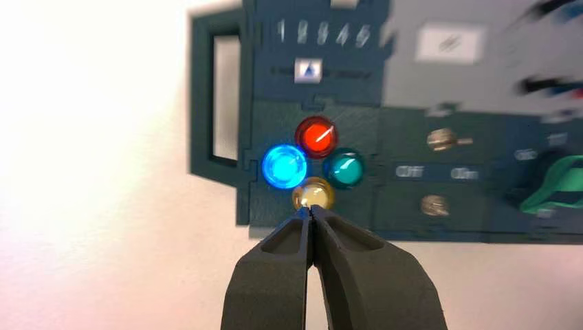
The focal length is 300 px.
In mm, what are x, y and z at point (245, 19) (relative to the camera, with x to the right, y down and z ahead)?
(-34, -110, 219)

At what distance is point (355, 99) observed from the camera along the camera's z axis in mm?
233

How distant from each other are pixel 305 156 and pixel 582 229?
0.253 metres

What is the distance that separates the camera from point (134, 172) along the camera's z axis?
1.037 feet

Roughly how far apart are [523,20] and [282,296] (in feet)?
0.932

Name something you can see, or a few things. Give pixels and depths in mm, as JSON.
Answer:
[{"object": "teal button", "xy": [344, 170], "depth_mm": 231}, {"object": "yellow button", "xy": [313, 194], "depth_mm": 232}, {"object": "red button", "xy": [315, 137], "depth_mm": 228}]

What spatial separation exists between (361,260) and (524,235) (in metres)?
0.257

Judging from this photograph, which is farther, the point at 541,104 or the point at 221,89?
the point at 221,89

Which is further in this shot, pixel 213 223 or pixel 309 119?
pixel 213 223

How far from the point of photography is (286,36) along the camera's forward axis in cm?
22.3

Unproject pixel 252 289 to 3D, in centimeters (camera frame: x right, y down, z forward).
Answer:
(-0.9, 2.9, 7.1)

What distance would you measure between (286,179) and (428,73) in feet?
0.458

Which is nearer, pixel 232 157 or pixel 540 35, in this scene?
pixel 540 35

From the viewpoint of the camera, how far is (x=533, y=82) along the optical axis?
0.238m

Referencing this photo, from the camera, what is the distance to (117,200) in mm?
319

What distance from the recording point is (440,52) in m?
0.232

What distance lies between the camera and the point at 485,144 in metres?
0.244

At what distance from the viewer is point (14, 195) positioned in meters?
0.312
